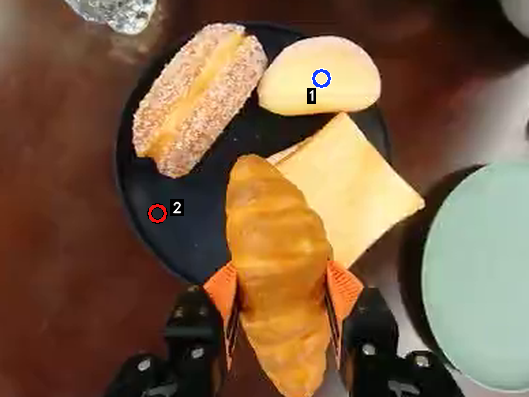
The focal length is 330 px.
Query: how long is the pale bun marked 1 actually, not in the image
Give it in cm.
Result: ~10.3 centimeters.
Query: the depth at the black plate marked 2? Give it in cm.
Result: ~28.0 centimeters.
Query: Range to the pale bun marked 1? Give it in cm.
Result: ~26.9 centimeters.
